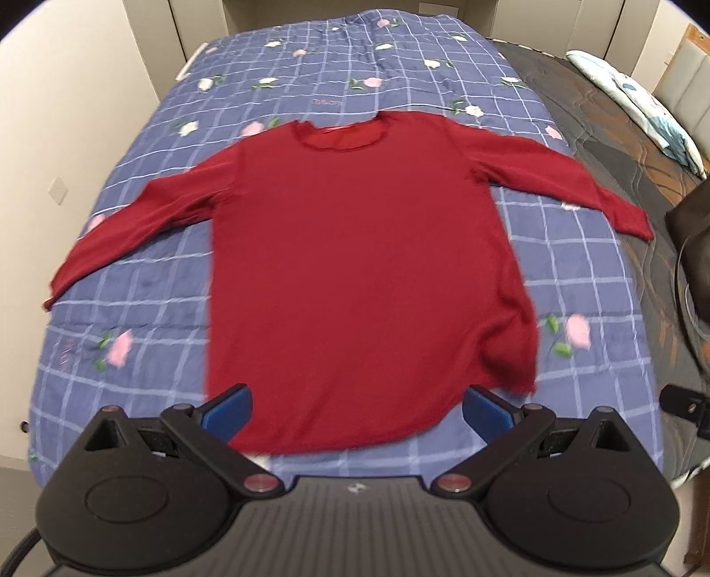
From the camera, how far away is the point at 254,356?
33.1 cm

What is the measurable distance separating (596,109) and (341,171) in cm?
92.4

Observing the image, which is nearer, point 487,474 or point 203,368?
point 487,474

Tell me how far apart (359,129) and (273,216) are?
9.77 inches

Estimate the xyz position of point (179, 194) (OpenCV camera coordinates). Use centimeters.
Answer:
(-28.1, -18.1, 44.3)

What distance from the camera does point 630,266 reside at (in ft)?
1.432

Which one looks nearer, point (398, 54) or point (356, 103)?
point (356, 103)

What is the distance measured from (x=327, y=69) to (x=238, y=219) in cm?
53.4

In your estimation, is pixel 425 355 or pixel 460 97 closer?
pixel 425 355

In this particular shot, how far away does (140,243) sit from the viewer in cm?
41.3

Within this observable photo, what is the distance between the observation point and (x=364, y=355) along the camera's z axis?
332 mm

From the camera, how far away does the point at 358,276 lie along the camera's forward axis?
1.221ft

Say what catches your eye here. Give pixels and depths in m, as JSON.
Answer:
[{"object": "checked quilt", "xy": [147, 310], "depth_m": 0.380}]

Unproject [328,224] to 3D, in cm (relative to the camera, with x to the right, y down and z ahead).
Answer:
(-3.8, -10.7, 41.1)

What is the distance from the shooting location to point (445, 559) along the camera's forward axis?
40mm

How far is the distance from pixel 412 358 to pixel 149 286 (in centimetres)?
36.3

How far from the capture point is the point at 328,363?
329 mm

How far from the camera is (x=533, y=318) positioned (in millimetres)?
307
